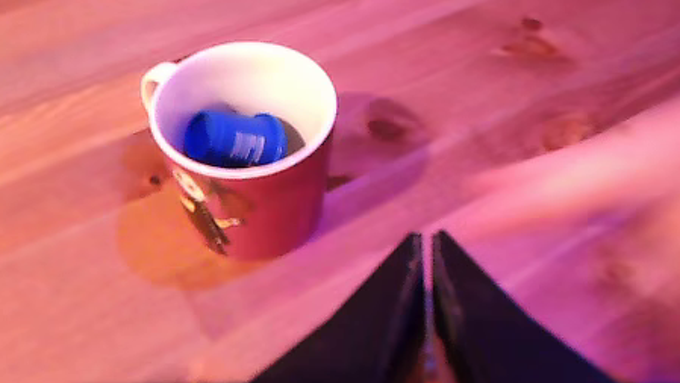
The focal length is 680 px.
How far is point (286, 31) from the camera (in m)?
0.464
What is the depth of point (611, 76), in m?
0.462
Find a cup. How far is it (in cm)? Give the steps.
Pixel: (258, 211)
Endpoints: (221, 44), (288, 250)
Size in the image = sqrt((288 - 221)^2 + (250 - 44)^2) = 217 px
Real size ≈ 10.7 cm
Depth = focal length * real size / size in the image = 680 * 10.7 / 217 = 33.5 cm
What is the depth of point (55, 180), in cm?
36.7
